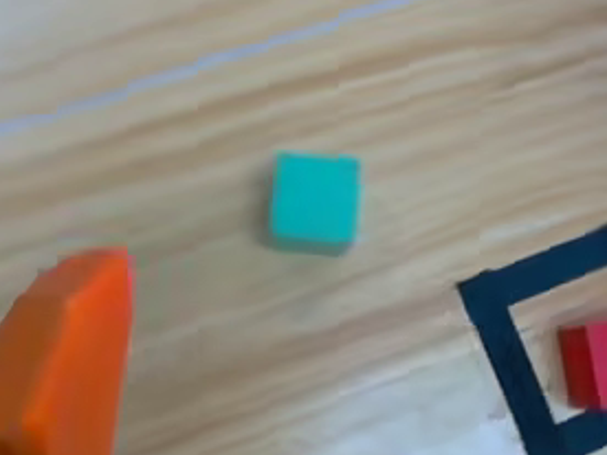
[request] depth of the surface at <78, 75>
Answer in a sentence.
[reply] The range from the camera to the surface at <78, 75> is 45.2 centimeters.
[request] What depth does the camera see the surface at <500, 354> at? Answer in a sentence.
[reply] Seen from the camera, the surface at <500, 354> lies at a depth of 43.2 centimeters.
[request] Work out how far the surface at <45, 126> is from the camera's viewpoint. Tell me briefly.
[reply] The camera depth at the surface at <45, 126> is 44.6 centimeters.
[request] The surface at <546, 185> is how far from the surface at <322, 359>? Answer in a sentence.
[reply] The surface at <322, 359> and the surface at <546, 185> are 14.9 centimeters apart.
